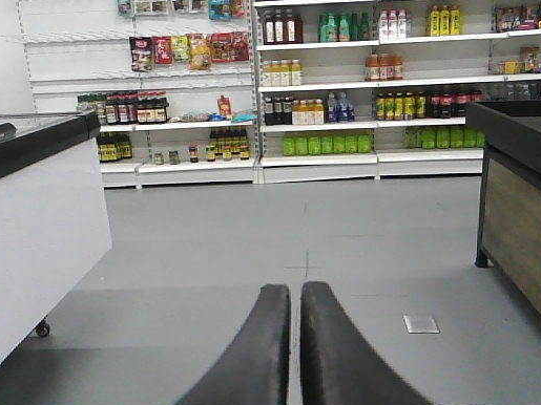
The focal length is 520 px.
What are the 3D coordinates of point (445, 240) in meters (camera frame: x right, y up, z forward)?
(0.901, -0.198, 2.659)

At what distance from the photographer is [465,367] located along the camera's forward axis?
1.659m

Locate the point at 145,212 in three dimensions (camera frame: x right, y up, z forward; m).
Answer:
(-0.809, -0.064, 3.407)

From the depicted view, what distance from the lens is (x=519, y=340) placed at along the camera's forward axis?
1.783 m

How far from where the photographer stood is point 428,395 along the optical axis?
1.552 m

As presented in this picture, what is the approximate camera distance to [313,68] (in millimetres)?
3994

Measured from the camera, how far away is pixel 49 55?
4.128 meters

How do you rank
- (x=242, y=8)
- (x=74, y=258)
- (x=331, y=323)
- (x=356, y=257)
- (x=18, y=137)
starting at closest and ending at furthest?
(x=331, y=323) < (x=18, y=137) < (x=74, y=258) < (x=356, y=257) < (x=242, y=8)

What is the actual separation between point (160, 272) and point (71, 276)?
33.96 inches

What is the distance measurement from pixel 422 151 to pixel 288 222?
4.816ft

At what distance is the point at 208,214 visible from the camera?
3.283 m

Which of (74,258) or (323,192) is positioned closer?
(74,258)

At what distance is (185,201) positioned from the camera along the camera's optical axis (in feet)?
11.748

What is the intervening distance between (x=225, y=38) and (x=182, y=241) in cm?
184.4

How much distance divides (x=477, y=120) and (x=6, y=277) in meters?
1.707

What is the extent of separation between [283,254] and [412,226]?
79.6cm

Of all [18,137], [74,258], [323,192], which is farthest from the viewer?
[323,192]

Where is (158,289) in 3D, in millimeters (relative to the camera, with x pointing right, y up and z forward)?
(-496, -383, 2332)

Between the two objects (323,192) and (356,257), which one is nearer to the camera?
(356,257)

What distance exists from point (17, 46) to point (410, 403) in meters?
4.584

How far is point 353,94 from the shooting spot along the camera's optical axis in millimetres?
4024

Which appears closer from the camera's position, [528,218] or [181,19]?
[528,218]

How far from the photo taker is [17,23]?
159.14 inches
